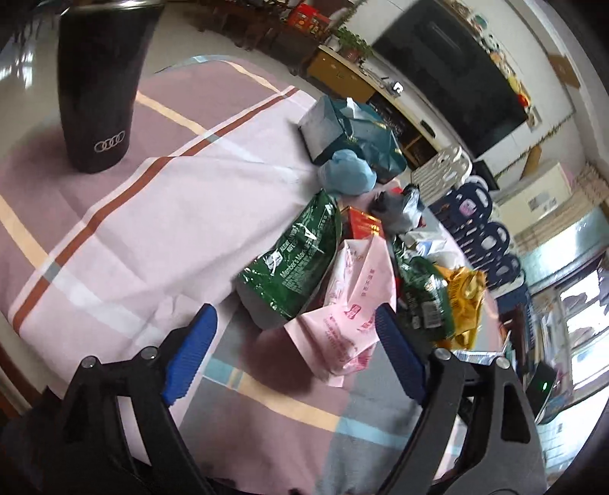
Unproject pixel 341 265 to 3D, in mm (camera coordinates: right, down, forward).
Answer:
(35, 16, 175)

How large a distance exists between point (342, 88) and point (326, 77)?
0.178 metres

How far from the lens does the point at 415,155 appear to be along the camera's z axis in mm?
2003

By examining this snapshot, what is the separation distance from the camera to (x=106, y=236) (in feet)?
0.417

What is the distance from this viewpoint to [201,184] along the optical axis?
0.187 m

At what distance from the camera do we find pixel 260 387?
0.460ft

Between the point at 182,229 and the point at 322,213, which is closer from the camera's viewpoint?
the point at 182,229

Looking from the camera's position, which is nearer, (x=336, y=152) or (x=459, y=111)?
(x=336, y=152)

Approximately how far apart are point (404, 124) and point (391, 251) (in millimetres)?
2165

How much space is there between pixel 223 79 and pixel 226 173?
0.216m

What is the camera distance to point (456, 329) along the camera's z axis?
210mm

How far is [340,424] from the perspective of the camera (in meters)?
0.153

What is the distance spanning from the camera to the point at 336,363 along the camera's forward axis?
11.6 centimetres

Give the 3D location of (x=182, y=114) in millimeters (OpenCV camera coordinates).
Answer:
(-129, -150, 216)

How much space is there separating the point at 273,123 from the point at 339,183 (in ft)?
0.436

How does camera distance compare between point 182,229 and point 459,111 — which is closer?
point 182,229

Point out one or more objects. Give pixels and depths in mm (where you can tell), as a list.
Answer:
- striped tablecloth (160, 213): 157 mm
- blue wad (346, 175): 240 mm
- green bag (300, 266): 166 mm
- pink wrapper (353, 304): 159 mm
- teal bag (353, 133): 265 mm
- black tumbler (102, 79)

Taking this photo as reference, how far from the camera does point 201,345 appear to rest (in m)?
0.091
